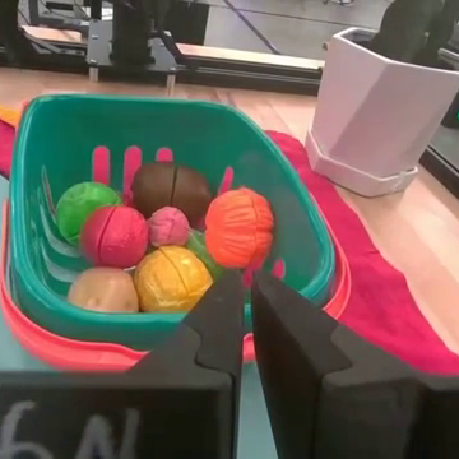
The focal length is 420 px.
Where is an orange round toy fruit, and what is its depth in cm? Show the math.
Pixel: (240, 214)
Edges: (205, 227), (272, 227)
Size in pixels = 272 - 205 = 67 px
Real size: about 4.3 cm
Distance = focal length * real size / size in pixels = 420 * 4.3 / 67 = 27.0 cm
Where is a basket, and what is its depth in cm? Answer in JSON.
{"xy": [87, 138], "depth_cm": 33.1}
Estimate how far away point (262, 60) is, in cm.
71.0
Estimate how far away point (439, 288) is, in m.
0.357
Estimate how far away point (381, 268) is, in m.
0.351
